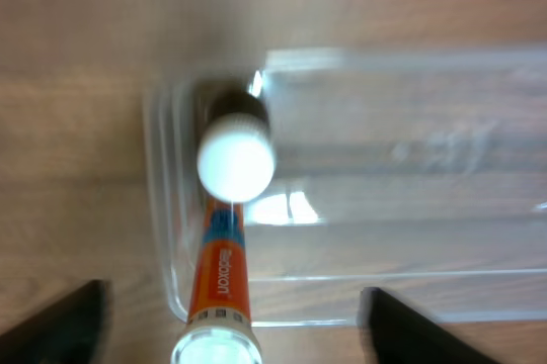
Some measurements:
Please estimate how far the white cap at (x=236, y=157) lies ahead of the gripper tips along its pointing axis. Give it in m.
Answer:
0.038 m.
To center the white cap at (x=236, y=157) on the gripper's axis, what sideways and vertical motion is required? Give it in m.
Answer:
Right 0.002 m, up 0.029 m.
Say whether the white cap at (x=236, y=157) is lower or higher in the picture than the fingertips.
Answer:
Higher.
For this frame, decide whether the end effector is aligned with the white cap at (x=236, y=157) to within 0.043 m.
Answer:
Yep.
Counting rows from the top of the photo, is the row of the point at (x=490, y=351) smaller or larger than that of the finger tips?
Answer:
Larger.
